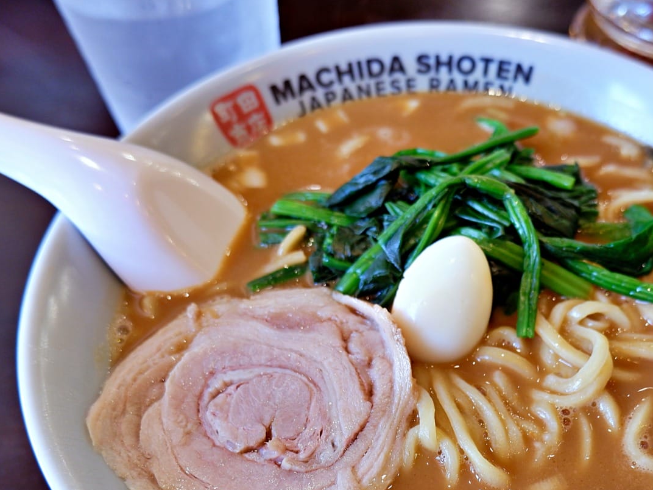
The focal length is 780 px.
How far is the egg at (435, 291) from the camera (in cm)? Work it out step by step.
Edges: (442, 238), (441, 363)
True span ≈ 3.2 cm
Apparent span = √((442 - 441)² + (363 - 238)²) = 125 px
Distance = focal length × true span / apparent span = 780 × 3.2 / 125 = 20.0 cm
